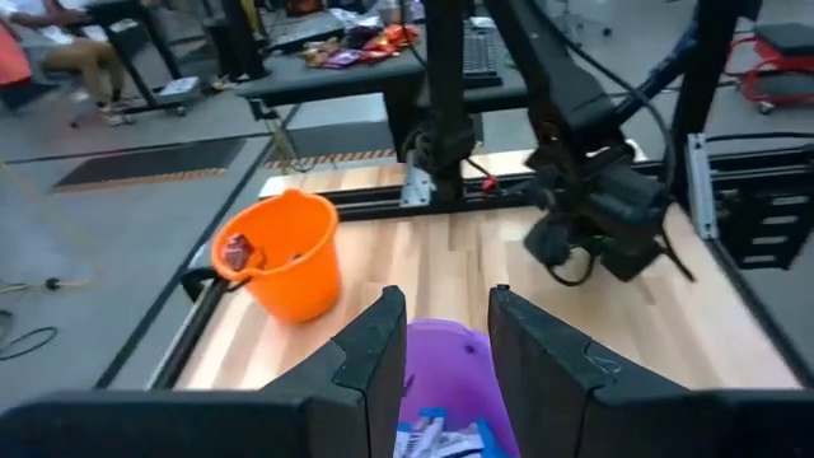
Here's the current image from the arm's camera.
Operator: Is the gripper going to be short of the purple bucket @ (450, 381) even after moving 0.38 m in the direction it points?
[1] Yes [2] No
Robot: 2
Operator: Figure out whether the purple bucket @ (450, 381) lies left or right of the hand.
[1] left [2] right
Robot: 2
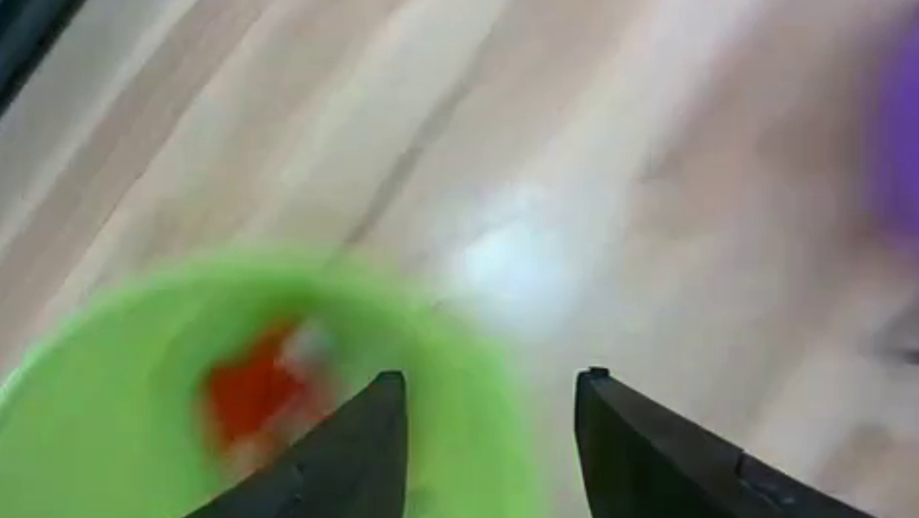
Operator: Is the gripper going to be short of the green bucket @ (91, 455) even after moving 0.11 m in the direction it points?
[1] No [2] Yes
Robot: 1
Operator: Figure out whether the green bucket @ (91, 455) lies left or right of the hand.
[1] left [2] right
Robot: 1
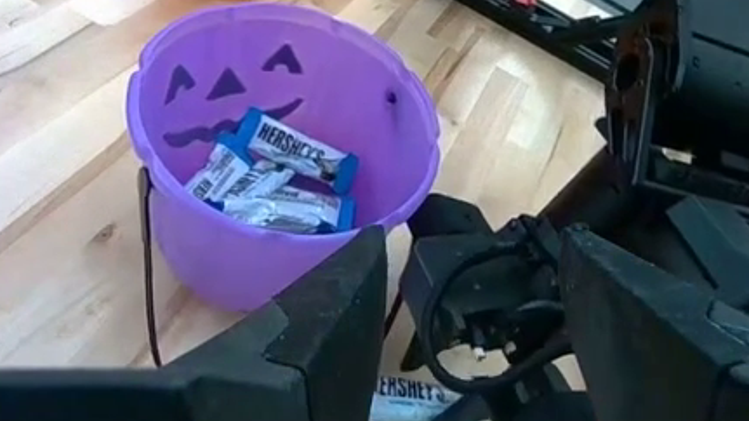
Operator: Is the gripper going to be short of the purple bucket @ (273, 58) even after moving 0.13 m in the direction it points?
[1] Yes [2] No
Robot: 1
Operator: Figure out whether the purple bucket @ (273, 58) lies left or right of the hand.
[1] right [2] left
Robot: 2
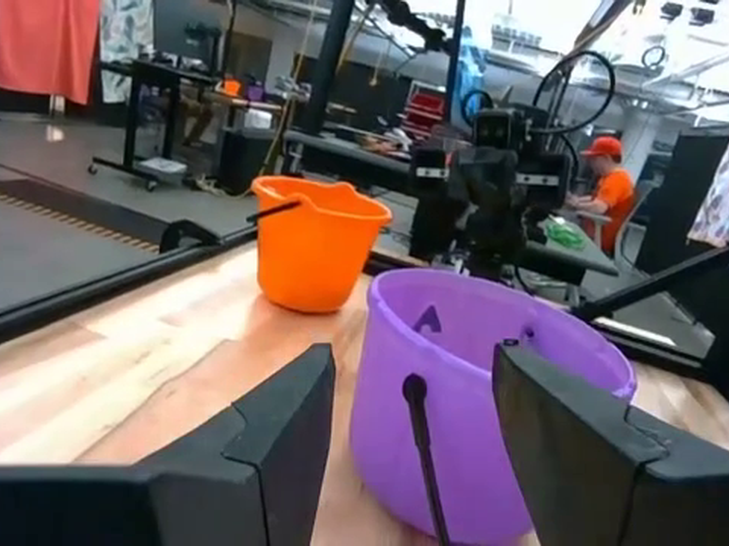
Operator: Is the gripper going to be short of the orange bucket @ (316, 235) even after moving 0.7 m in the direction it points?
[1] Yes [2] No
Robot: 2
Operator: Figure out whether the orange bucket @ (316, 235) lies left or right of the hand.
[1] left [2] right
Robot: 1
